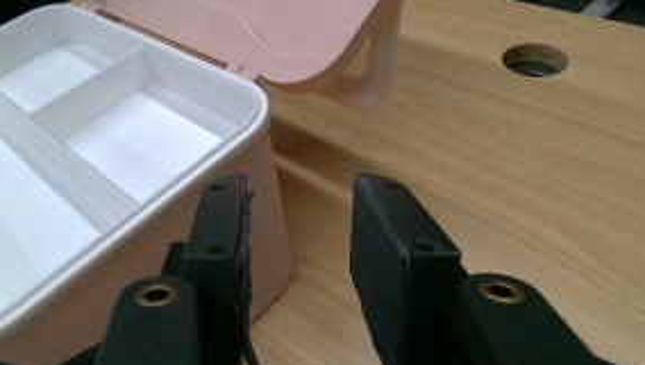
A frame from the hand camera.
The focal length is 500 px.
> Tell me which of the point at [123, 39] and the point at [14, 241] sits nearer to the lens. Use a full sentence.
Comparing the point at [123, 39] with the point at [14, 241], the nearer to the camera is the point at [14, 241].
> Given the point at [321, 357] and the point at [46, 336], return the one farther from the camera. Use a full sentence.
Ranking the point at [321, 357] and the point at [46, 336] by depth, the farther comes out as the point at [321, 357].
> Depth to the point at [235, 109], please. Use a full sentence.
From the lens, the point at [235, 109] is about 23.8 cm away.
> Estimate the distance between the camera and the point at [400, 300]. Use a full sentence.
The z-distance from the camera to the point at [400, 300] is 7.6 cm.
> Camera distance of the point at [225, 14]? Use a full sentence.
The point at [225, 14] appears at a camera distance of 30.3 cm.
